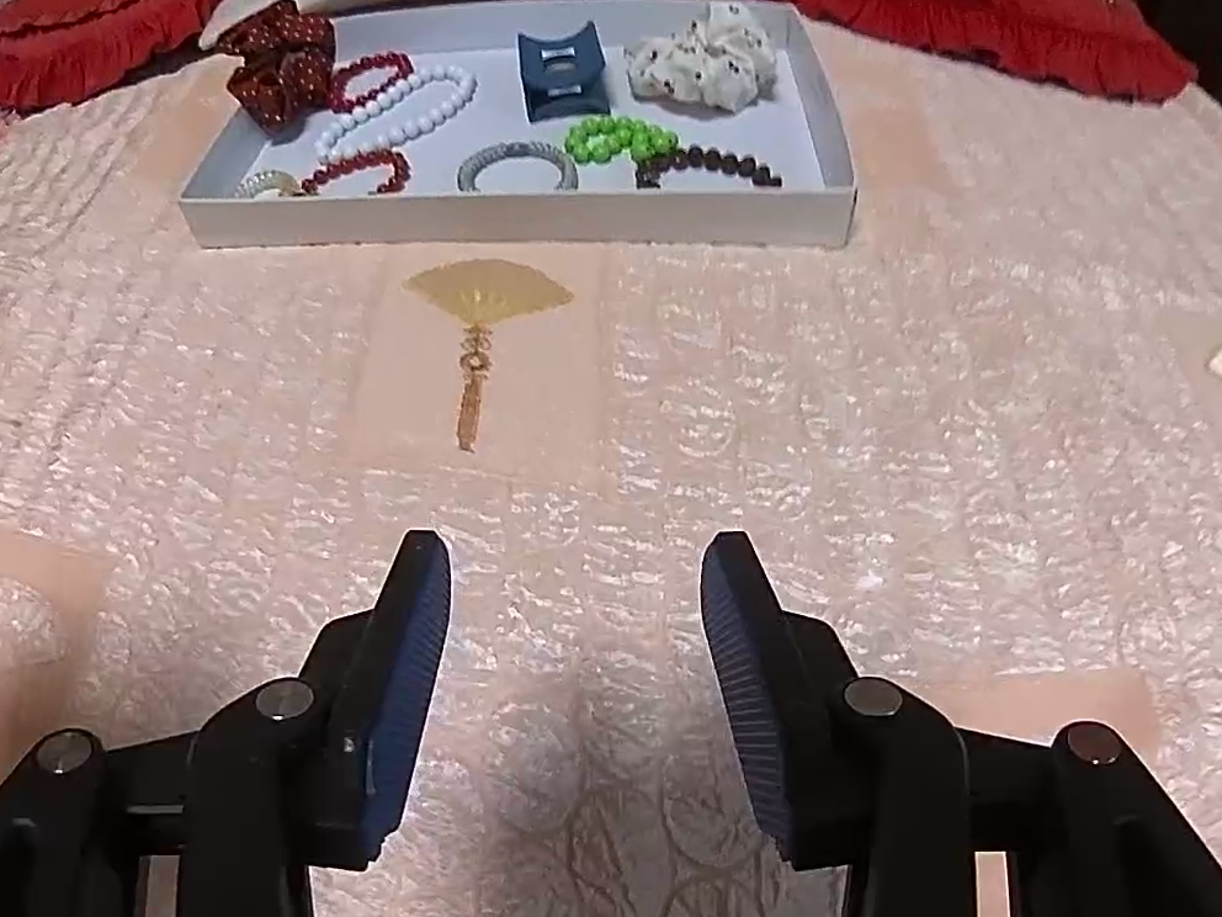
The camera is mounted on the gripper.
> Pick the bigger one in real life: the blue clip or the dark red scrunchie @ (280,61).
the dark red scrunchie
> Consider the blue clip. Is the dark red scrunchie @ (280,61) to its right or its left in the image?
left
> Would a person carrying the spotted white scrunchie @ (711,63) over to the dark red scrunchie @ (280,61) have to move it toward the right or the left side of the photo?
left
